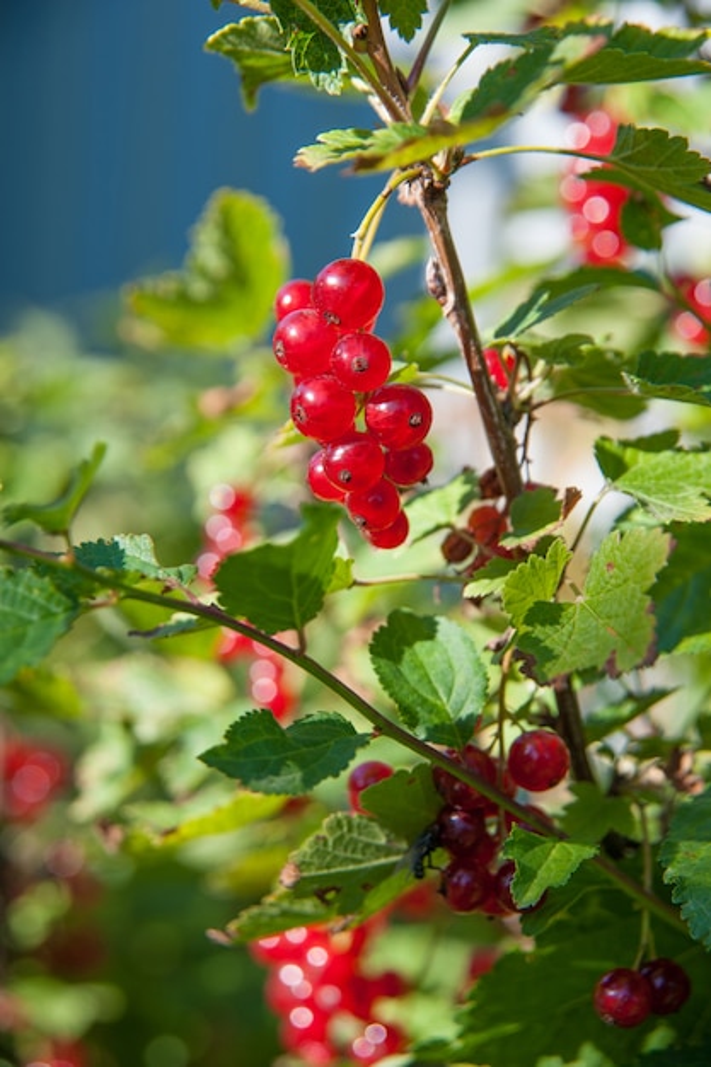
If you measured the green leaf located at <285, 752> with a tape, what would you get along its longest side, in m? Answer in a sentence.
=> Measured along its longest side, the green leaf located at <285, 752> is about 0.021 m.
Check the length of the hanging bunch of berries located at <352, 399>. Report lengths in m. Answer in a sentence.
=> The longest side of the hanging bunch of berries located at <352, 399> is approximately 0.038 m.
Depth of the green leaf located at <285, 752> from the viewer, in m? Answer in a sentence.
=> The distance between the lens and the green leaf located at <285, 752> is 0.237 m.
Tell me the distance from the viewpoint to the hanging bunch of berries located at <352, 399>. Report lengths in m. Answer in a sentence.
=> Looking through the camera, the hanging bunch of berries located at <352, 399> is about 0.247 m away.
